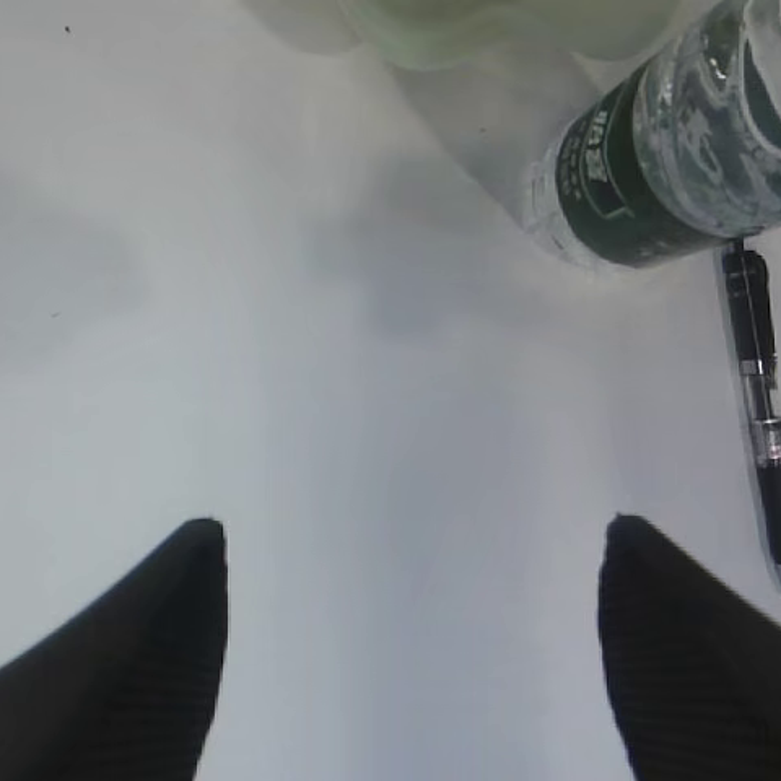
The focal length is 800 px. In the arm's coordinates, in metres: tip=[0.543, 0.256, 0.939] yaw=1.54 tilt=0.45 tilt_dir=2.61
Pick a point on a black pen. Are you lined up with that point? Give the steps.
Black pen: pixel (746, 269)
Going straight down, the gripper lands at: (303, 463)
Error right in the picture: about 0.169 m
Error up in the picture: about 0.073 m
Picture right, in the arm's axes = (cos(yaw), sin(yaw)) = (cos(1.54), sin(1.54)) = (0.031, 1.000)
Picture up, in the arm's axes = (-sin(yaw), cos(yaw)) = (-1.000, 0.031)
Move = error right * picture right + error up * picture up = 0.169 * (0.031, 1.000) + 0.073 * (-1.000, 0.031) = (-0.068, 0.171) m
New position = tip + move = (0.543, 0.256) + (-0.068, 0.171) = (0.475, 0.427) m
Length of the move = sqrt((-0.068)^2 + 0.171^2) = 0.184 m
Lined up (within 0.02 m)? 0.184 >= 0.02, so no
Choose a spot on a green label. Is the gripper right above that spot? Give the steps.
Green label: pixel (612, 207)
Going straight down, the gripper lands at: (303, 463)
Error right in the picture: about 0.082 m
Error up in the picture: about 0.081 m
Picture right, in the arm's axes = (cos(yaw), sin(yaw)) = (cos(1.54), sin(1.54)) = (0.031, 1.000)
Picture up, in the arm's axes = (-sin(yaw), cos(yaw)) = (-1.000, 0.031)
Move = error right * picture right + error up * picture up = 0.082 * (0.031, 1.000) + 0.081 * (-1.000, 0.031) = (-0.078, 0.085) m
New position = tip + move = (0.543, 0.256) + (-0.078, 0.085) = (0.465, 0.341) m
Length of the move = sqrt((-0.078)^2 + 0.085^2) = 0.115 m
Lined up (within 0.02 m)? 0.115 >= 0.02, so no
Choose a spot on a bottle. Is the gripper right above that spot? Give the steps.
Bottle: pixel (775, 109)
Going straight down, the gripper lands at: (303, 463)
Error right in the picture: about 0.084 m
Error up in the picture: about 0.087 m
Picture right, in the arm's axes = (cos(yaw), sin(yaw)) = (cos(1.54), sin(1.54)) = (0.031, 1.000)
Picture up, in the arm's axes = (-sin(yaw), cos(yaw)) = (-1.000, 0.031)
Move = error right * picture right + error up * picture up = 0.084 * (0.031, 1.000) + 0.087 * (-1.000, 0.031) = (-0.084, 0.087) m
New position = tip + move = (0.543, 0.256) + (-0.084, 0.087) = (0.459, 0.343) m
Length of the move = sqrt((-0.084)^2 + 0.087^2) = 0.121 m
Lined up (within 0.02 m)? 0.121 >= 0.02, so no
